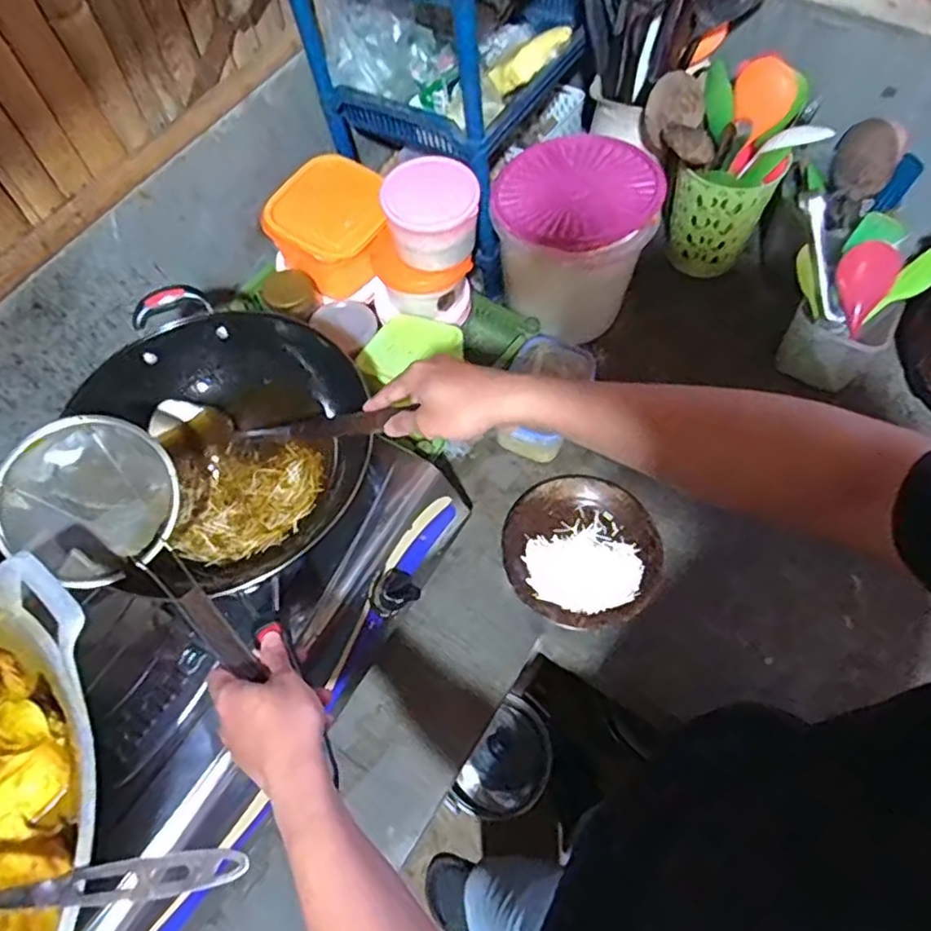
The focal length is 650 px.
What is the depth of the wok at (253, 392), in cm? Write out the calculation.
Edges: (140, 337), (312, 548)
Real size ≈ 28.1 cm
Size in pixels = sqrt((312 - 140)^2 + (548 - 337)^2) = 272 px
Depth = focal length * real size / size in pixels = 650 * 28.1 / 272 = 67.2 cm
